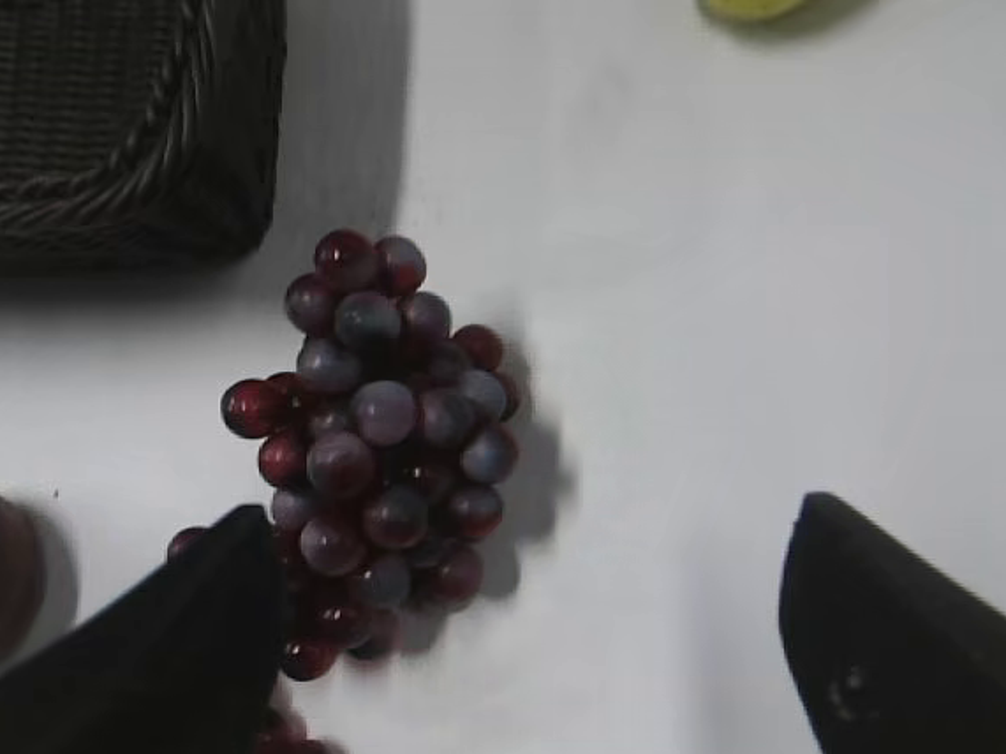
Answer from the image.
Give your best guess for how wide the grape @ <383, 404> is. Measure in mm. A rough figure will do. 17 mm
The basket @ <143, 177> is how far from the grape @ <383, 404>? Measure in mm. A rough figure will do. 101 mm
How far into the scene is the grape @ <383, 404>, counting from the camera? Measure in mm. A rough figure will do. 242 mm
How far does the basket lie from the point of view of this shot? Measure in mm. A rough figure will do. 258 mm
